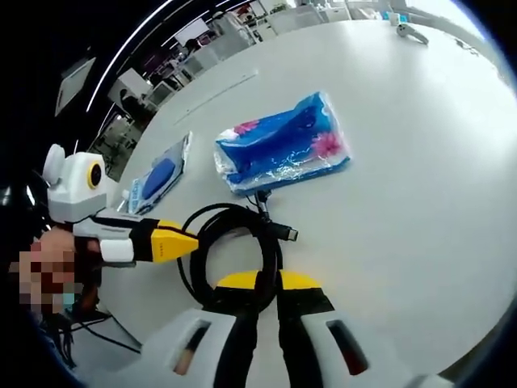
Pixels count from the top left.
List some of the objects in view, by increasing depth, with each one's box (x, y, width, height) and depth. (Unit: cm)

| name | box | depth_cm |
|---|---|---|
| blue tissue pack | [214, 92, 136, 103] | 16.6 |
| blue plastic packet | [128, 133, 64, 82] | 30.0 |

